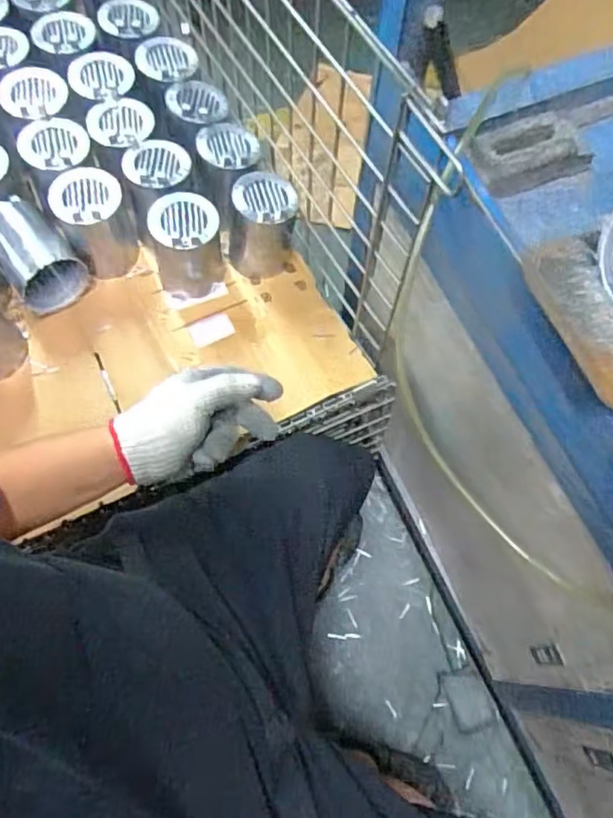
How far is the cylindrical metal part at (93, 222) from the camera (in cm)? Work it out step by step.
Endpoints: (75, 168), (111, 279)
Physical span ≈ 15.9 cm
Span in pixels = sqrt((111 - 75)^2 + (279 - 168)^2) = 117 px
Focal length ≈ 580 px
Distance from the camera = focal length * physical span / span in pixels = 580 * 15.9 / 117 = 78.8 cm
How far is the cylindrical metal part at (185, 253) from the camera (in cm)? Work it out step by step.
Endpoints: (184, 191), (184, 302)
Physical span ≈ 15.0 cm
Span in pixels = 302 - 191 = 111 px
Distance from the camera = focal length * physical span / span in pixels = 580 * 15.0 / 111 = 78.4 cm
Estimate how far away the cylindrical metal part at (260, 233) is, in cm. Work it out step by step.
Endpoints: (264, 171), (258, 282)
Physical span ≈ 15.6 cm
Span in pixels = sqrt((264 - 258)^2 + (282 - 171)^2) = 111 px
Distance from the camera = focal length * physical span / span in pixels = 580 * 15.6 / 111 = 81.5 cm
